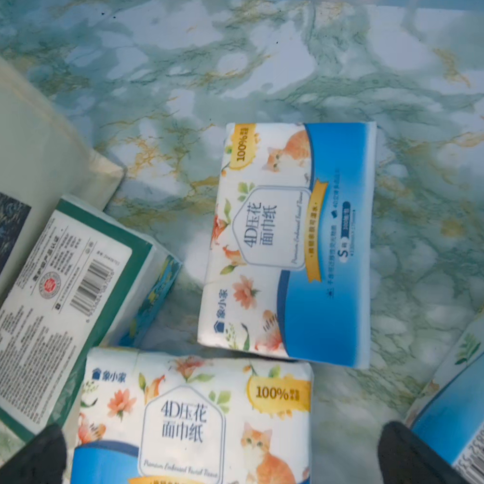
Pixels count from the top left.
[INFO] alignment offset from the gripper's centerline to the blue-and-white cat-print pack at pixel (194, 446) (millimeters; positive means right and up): (-11, -68)
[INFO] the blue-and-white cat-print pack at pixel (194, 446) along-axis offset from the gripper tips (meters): 0.05
